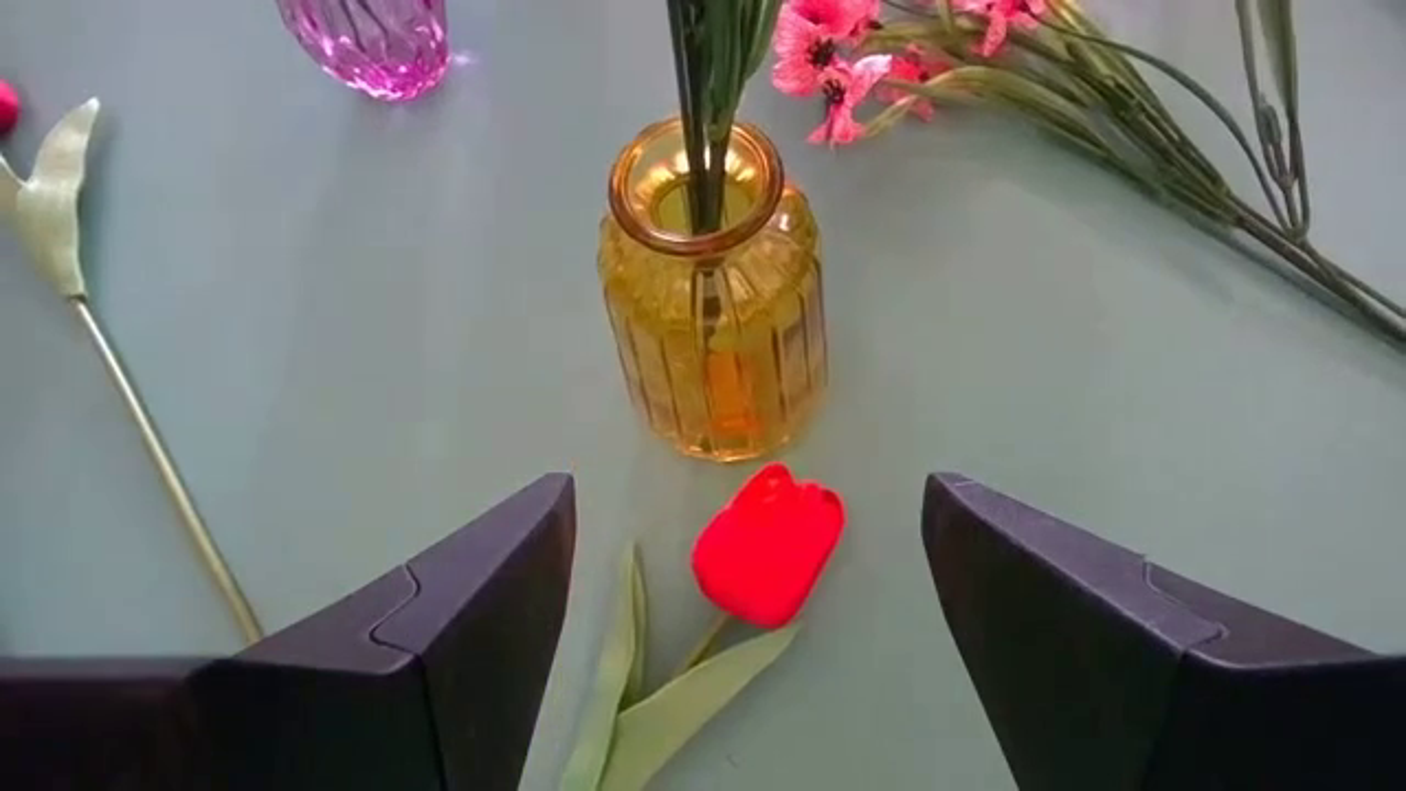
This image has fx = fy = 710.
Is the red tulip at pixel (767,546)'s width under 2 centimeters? Nope.
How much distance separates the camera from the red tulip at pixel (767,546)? 21.2 centimeters.
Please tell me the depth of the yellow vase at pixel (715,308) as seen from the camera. 16.5 centimeters.
